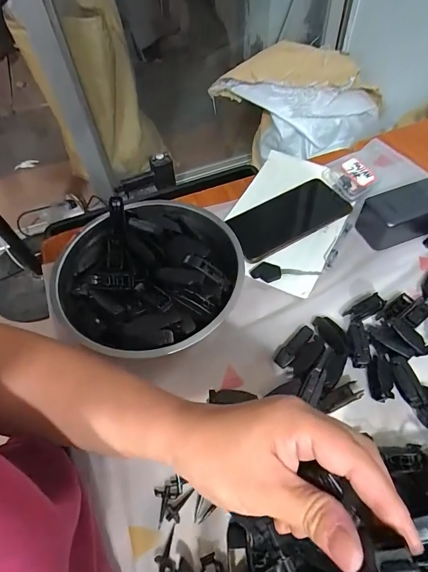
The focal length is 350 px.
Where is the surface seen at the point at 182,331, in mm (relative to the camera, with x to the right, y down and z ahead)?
(-32, 45, 354)

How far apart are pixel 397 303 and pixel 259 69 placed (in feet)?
2.725

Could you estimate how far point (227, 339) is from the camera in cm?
38.8

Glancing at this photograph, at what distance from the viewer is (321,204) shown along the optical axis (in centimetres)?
47.3

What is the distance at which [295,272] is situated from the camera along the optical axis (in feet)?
1.409

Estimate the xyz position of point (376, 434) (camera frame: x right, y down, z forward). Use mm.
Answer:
(153, 139, 330)

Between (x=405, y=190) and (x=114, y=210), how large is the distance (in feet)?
1.177

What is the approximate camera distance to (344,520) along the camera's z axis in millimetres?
155

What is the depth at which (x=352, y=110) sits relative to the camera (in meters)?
0.966

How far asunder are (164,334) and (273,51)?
93.9cm

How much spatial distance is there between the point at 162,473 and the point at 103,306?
0.167m

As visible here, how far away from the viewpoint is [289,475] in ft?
0.571

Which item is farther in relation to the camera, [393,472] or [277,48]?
[277,48]

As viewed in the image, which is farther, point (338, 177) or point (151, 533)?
point (338, 177)

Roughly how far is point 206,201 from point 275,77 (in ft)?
2.223

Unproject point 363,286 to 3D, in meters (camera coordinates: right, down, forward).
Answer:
(0.175, 0.001, 0.411)

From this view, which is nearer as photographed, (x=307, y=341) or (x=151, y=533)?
(x=151, y=533)

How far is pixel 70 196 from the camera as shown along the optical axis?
123.2 cm

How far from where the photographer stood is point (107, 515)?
0.942 ft

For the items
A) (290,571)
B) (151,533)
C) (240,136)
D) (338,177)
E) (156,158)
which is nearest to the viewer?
(290,571)

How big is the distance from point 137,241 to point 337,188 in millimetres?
295

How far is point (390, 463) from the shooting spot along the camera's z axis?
0.304 metres

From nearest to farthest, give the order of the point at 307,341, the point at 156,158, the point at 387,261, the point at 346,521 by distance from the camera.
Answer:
the point at 346,521 < the point at 307,341 < the point at 387,261 < the point at 156,158
